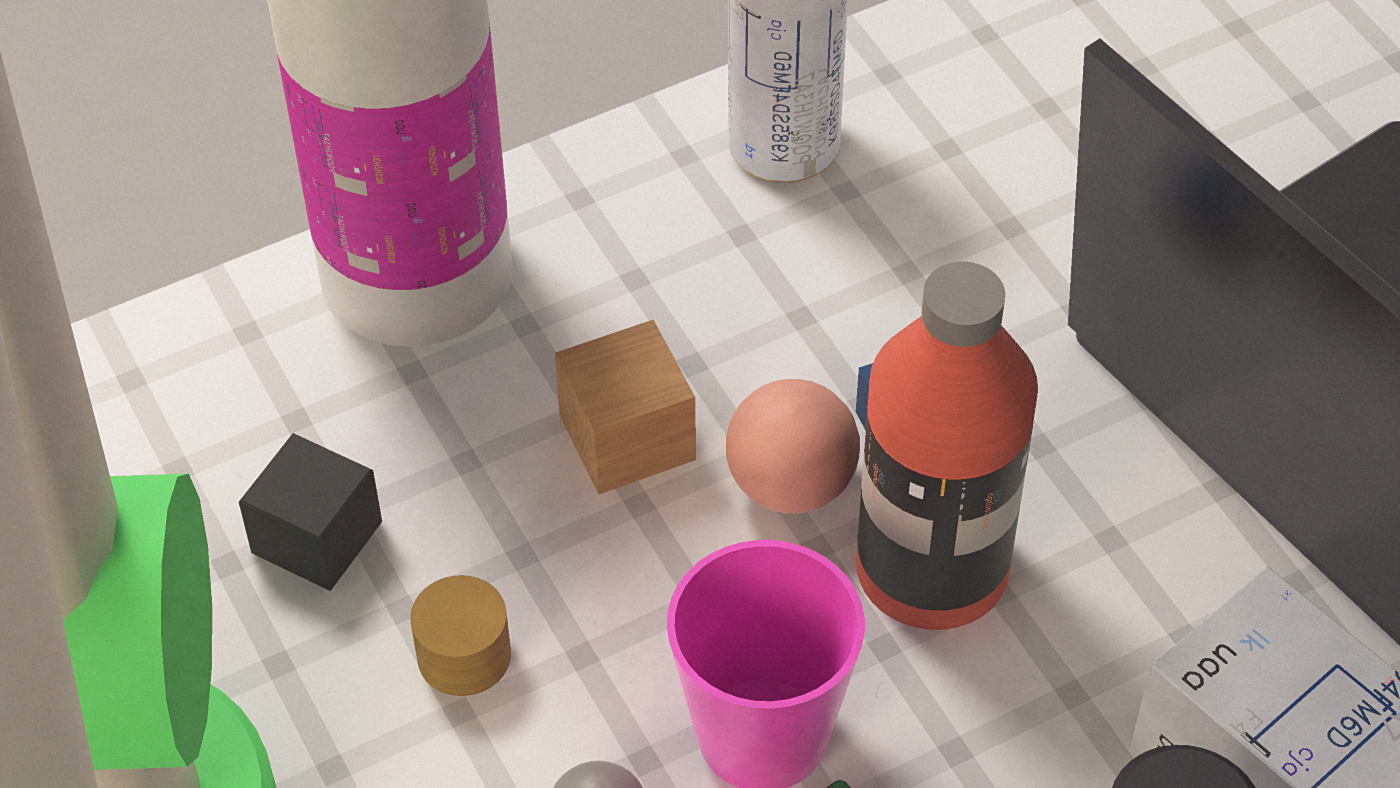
(1) depth of the cylinder at (x=461, y=635)
a) 39.2 cm
b) 106.8 cm
c) 64.7 cm
Solution: b
(2) which one is more distant the point at (x=199, y=49) or the ball at (x=792, y=446)
a) the point at (x=199, y=49)
b) the ball at (x=792, y=446)
Solution: a
(3) Let me know the depth of the cup at (x=764, y=651).
a) 374.1 cm
b) 162.7 cm
c) 107.3 cm
d) 246.7 cm
Solution: c
(4) How far does the bottle at (x=945, y=455) lie from the point of view of this shot?
a) 56.6 cm
b) 100.6 cm
Solution: b
(5) Compute the depth of the point at (x=321, y=374) in camera coordinates.
a) 78.2 cm
b) 118.6 cm
c) 179.6 cm
d) 51.6 cm
Solution: b
(6) Kindly provide the distance between the cup at (x=764, y=651) and the point at (x=1328, y=446).
a) 11.7 cm
b) 16.6 cm
c) 23.7 cm
Solution: c
(7) Estimate the distance from the camera to the point at (x=1328, y=446).
a) 229.1 cm
b) 105.0 cm
Solution: b
